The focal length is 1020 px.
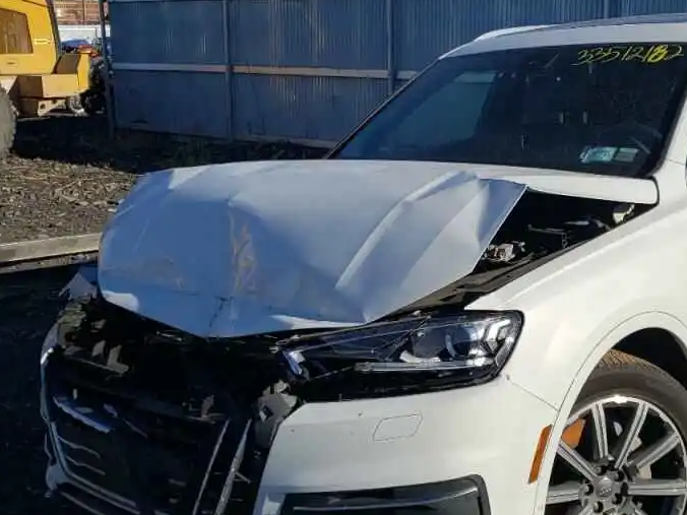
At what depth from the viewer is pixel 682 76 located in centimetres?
374

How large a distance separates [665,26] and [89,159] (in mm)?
12169

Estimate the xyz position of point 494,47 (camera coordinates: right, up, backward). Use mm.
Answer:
(680, 950, -4563)

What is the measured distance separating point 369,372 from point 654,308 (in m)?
0.94

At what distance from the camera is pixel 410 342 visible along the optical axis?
8.86 feet

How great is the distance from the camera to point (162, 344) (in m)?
3.06

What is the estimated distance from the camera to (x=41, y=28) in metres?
16.1

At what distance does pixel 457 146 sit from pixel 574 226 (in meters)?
0.93

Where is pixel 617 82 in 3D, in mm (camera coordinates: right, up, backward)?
(1070, 684, -3911)

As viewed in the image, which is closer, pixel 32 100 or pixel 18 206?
pixel 18 206

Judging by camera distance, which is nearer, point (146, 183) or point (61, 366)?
point (61, 366)

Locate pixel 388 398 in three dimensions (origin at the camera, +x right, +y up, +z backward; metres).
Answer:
(0.12, -0.36, -2.65)

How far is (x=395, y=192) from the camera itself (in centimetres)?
328

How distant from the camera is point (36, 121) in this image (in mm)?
20143

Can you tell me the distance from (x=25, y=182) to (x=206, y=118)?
14.3 ft

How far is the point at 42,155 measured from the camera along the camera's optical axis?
1577 cm

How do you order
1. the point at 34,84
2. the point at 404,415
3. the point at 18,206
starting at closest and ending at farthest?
the point at 404,415 < the point at 18,206 < the point at 34,84

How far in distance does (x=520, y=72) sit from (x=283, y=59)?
1118 cm

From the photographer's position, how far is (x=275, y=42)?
15221 millimetres

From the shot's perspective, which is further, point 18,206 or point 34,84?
point 34,84

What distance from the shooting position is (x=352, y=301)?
2.80 meters

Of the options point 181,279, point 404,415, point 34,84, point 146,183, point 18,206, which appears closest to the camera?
point 404,415

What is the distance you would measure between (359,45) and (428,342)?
11.8 meters
